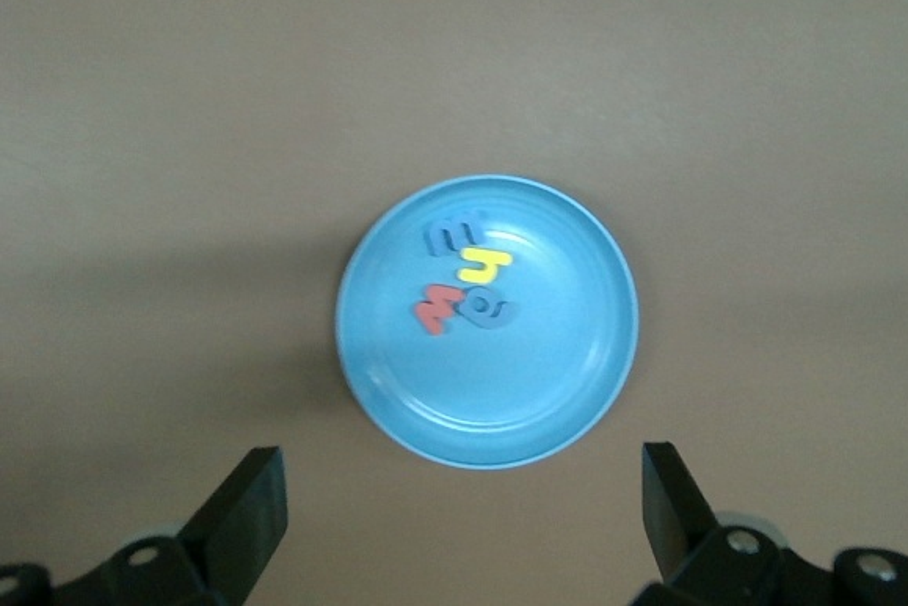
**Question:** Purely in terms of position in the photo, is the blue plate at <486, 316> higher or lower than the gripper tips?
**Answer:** In the photo, the blue plate at <486, 316> appears higher than the gripper tips.

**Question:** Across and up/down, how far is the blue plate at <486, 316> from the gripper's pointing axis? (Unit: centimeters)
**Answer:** Move 0.1 centimeters to the right and 2.7 centimeters down.

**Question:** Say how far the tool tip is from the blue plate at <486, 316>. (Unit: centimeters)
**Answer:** About 25.0 centimeters straight-line.

